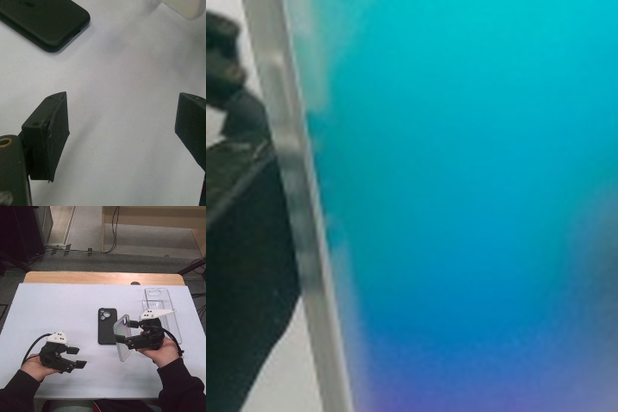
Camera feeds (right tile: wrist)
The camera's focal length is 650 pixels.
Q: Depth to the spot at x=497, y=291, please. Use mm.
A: The camera is 86 mm from the spot at x=497, y=291.
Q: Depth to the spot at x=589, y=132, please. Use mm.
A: The camera is 75 mm from the spot at x=589, y=132.
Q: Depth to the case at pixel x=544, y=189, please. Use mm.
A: The camera is 79 mm from the case at pixel x=544, y=189.
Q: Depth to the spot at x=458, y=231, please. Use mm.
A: The camera is 83 mm from the spot at x=458, y=231.
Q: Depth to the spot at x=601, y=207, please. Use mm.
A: The camera is 79 mm from the spot at x=601, y=207.
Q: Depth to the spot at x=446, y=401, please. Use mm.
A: The camera is 97 mm from the spot at x=446, y=401.
